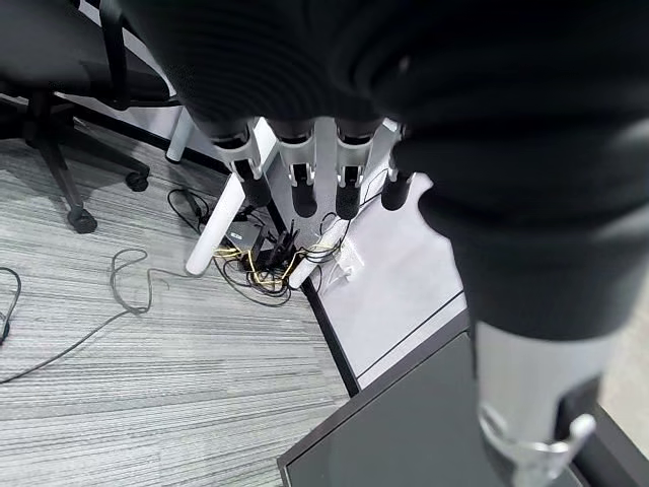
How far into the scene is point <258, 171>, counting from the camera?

15.4 cm

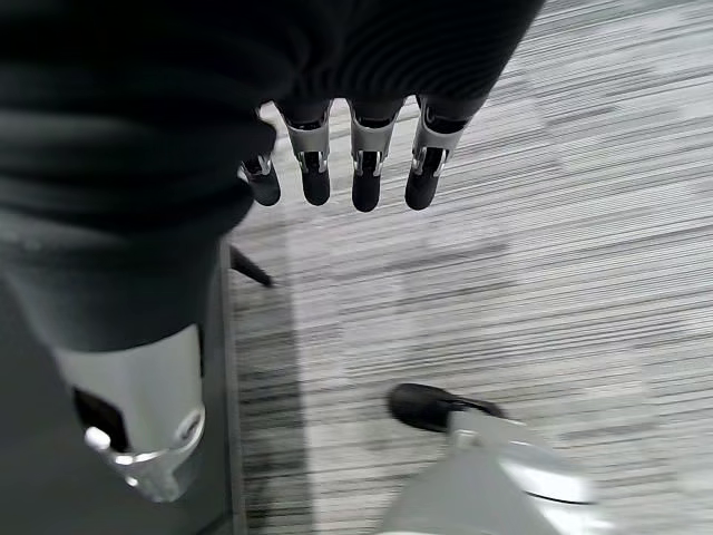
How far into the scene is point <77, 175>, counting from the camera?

4.6 cm

